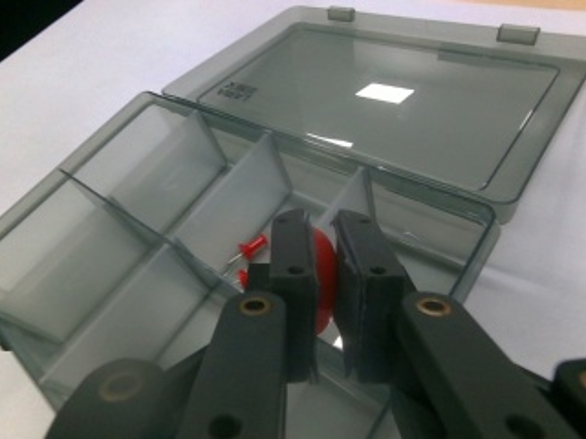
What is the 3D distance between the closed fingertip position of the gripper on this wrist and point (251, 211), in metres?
0.076

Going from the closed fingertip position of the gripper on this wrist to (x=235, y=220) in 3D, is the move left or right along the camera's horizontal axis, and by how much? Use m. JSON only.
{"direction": "left", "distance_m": 0.033}

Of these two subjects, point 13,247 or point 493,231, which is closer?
point 493,231

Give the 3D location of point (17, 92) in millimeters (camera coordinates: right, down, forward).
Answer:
(-257, -119, 364)

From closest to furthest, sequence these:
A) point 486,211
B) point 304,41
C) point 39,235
point 486,211, point 39,235, point 304,41

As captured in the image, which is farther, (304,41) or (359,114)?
(304,41)

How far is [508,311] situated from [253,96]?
0.193 meters

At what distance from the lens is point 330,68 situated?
0.255 m

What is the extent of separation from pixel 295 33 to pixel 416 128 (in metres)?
0.136

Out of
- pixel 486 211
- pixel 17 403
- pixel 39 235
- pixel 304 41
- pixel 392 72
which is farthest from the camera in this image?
pixel 304 41

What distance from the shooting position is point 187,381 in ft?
0.203

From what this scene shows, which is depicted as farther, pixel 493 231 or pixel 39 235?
pixel 39 235

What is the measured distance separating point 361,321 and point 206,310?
116 millimetres

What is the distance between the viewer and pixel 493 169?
0.181 m

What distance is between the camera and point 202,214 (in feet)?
0.526

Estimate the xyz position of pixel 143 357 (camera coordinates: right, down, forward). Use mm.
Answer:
(-61, 56, 161)

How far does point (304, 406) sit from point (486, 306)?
0.252ft

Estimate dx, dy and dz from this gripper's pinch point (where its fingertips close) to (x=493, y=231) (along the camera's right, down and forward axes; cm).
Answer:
(5.7, -0.2, 1.5)

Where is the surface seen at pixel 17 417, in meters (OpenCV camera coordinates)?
(-0.121, 0.087, 0.171)

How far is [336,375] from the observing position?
0.480ft

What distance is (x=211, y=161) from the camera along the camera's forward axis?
0.218m

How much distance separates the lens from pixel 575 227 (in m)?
0.158

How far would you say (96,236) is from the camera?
0.180 meters

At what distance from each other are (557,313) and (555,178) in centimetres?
6.3

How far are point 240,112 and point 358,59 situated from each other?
8.2cm

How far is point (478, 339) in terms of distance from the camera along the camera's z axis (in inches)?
2.41

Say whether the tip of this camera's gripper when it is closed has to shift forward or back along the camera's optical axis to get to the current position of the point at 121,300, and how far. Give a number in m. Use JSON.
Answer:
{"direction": "forward", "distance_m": 0.032}
